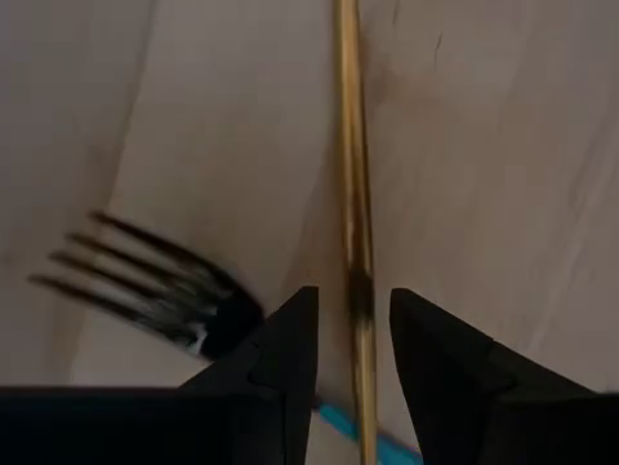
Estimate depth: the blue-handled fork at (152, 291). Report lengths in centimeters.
10.8
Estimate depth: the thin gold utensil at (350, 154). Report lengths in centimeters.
11.1
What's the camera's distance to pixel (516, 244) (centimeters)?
13.4
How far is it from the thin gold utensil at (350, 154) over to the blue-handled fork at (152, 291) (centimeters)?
6.2
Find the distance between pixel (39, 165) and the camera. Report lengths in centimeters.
9.6
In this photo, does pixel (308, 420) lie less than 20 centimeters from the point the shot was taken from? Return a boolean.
true
